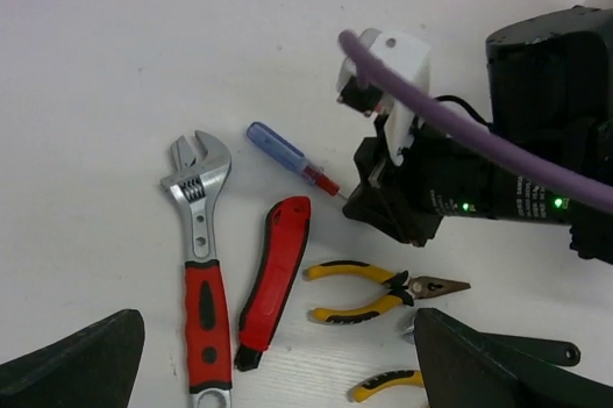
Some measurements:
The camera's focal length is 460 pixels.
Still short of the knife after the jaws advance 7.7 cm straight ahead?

yes

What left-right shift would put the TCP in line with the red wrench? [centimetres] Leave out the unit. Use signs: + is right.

-7.0

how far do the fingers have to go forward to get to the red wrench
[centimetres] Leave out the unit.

14.3

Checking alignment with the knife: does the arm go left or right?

left

